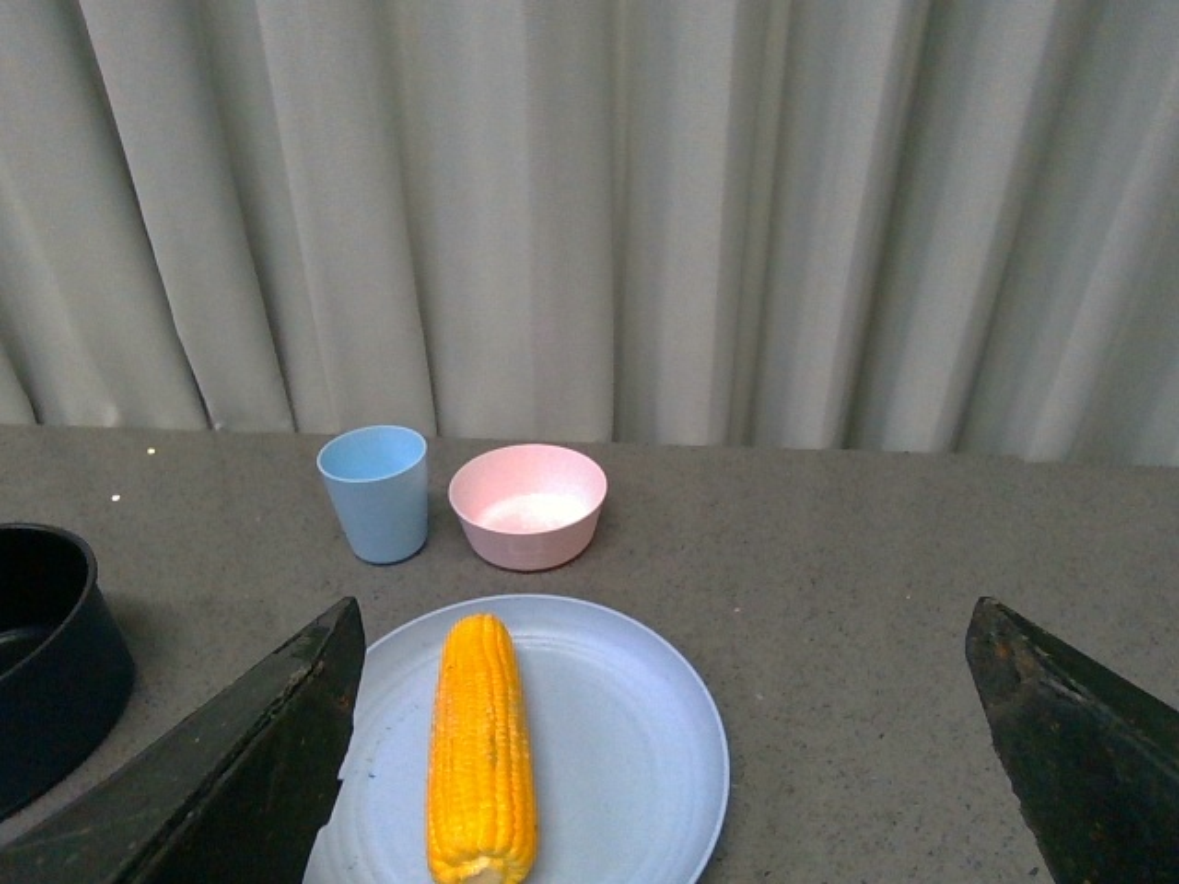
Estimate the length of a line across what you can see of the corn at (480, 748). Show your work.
Physical size ≈ 4.8 cm
Endpoints: (431, 748), (529, 748)
Size in pixels = 529 − 431 = 98 px
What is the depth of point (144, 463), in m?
0.684
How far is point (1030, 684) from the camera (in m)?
0.087
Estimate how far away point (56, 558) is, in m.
0.455
